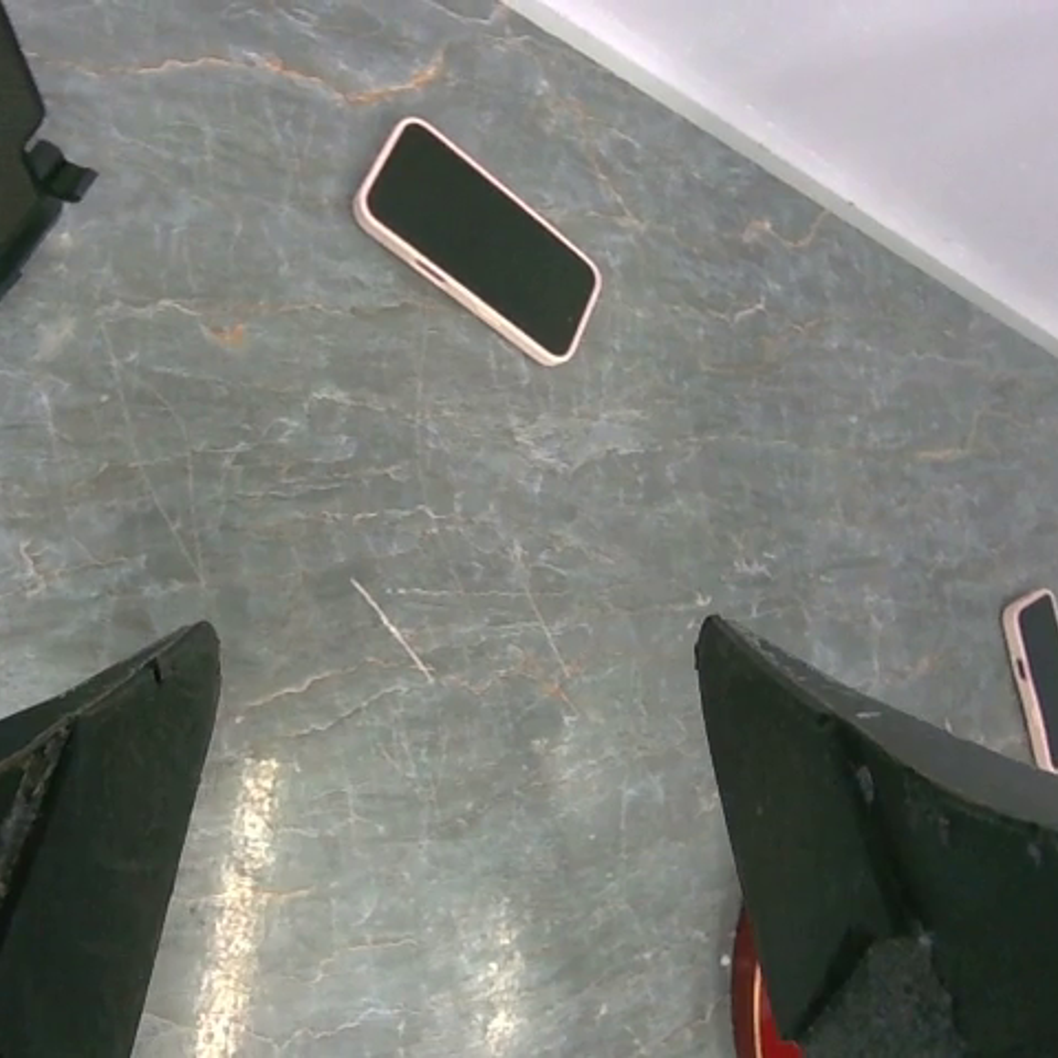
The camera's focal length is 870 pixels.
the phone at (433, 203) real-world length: 152 mm
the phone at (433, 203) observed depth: 470 mm
